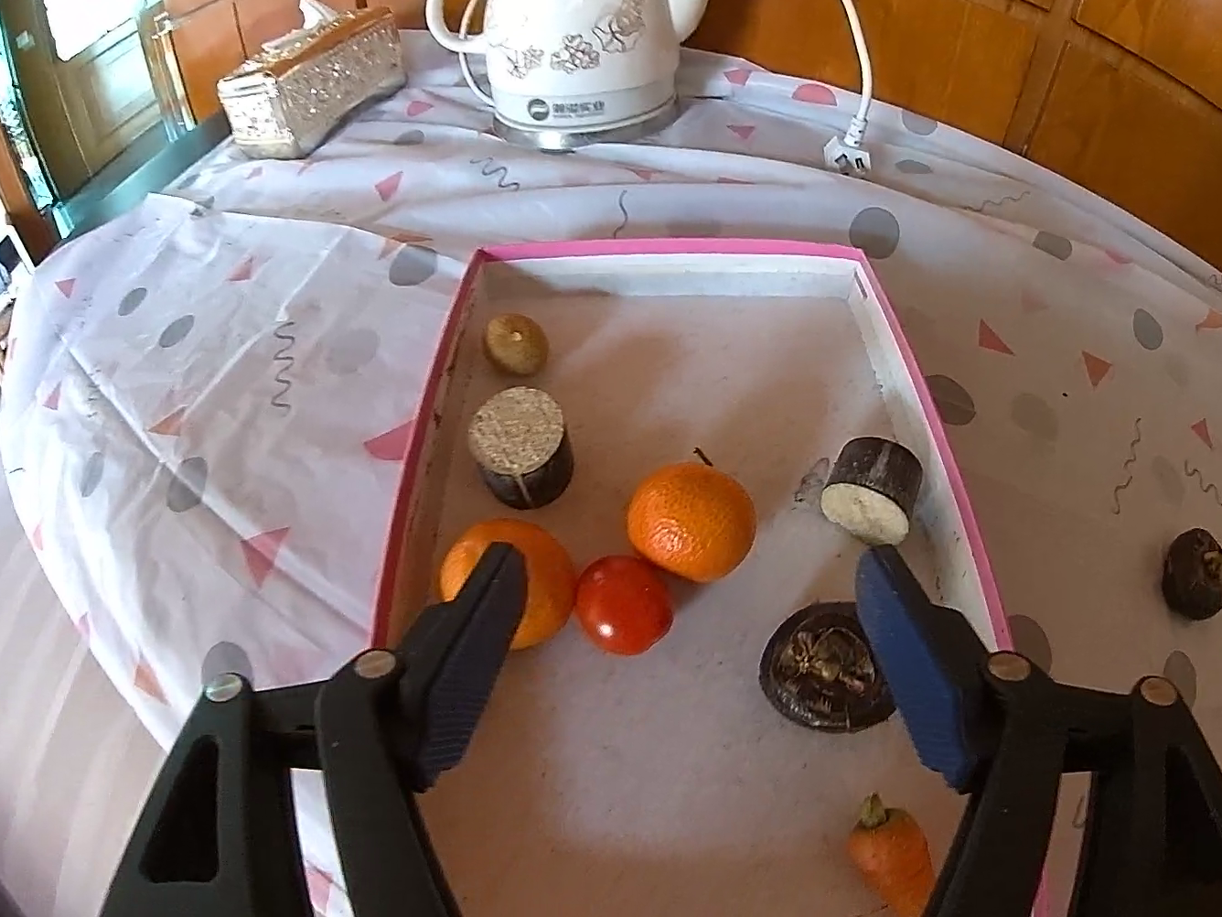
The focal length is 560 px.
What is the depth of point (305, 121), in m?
0.38
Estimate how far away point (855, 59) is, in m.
0.40
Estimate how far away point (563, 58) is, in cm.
32.1
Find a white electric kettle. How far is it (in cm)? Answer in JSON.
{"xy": [576, 37], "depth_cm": 31.1}
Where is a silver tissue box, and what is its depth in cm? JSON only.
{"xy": [312, 78], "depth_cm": 35.8}
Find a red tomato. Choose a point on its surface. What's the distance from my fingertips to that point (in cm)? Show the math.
Where the fingertips would meet: at (689, 546), depth ≈ 13.1 cm
Red tomato: at (624, 603), depth ≈ 15.3 cm
Forward = object depth - fingertip depth = 15.3 - 13.1 = 2.2 cm
Right of the fingertips ≈ -1.9 cm
Down from the fingertips ≈ 2.3 cm
Total distance = √(forward² + right² + down²) = √(2.2² + (-1.9)² + 2.3²) = 3.7 cm
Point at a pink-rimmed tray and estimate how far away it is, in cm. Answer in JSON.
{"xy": [910, 367], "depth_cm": 21.3}
